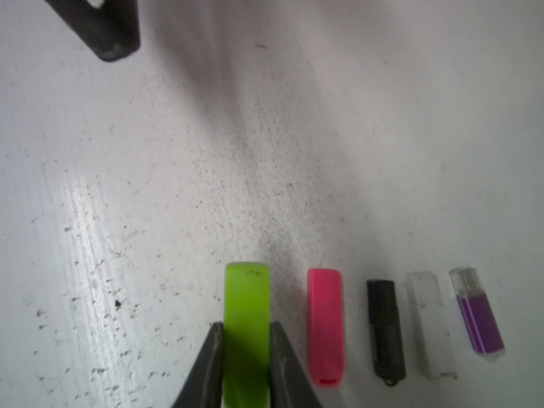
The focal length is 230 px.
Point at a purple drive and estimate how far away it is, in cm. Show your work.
Position in the image: (472, 298)
Opposite edges: (464, 318), (491, 309)
Size in the image = √((491 − 464)² + (318 − 309)²) = 28 px
Physical size ≈ 1.8 cm
Depth = focal length × physical size / size in the image = 230 × 1.8 / 28 = 14.8 cm
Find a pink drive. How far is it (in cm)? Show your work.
Position in the image: (324, 308)
Opposite edges: (307, 328), (342, 328)
Size in the image = 342 − 307 = 35 px
Physical size ≈ 2.0 cm
Depth = focal length × physical size / size in the image = 230 × 2.0 / 35 = 13.1 cm
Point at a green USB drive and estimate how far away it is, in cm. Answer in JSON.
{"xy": [246, 322], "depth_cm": 9.0}
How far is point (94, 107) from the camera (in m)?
0.152
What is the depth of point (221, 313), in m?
0.134
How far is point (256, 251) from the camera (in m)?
0.144
